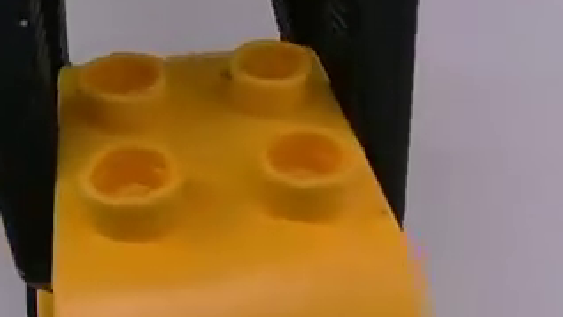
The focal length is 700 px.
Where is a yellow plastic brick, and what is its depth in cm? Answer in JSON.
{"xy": [241, 314], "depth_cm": 6.3}
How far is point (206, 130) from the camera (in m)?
0.080
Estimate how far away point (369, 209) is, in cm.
7.0
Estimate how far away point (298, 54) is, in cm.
8.5
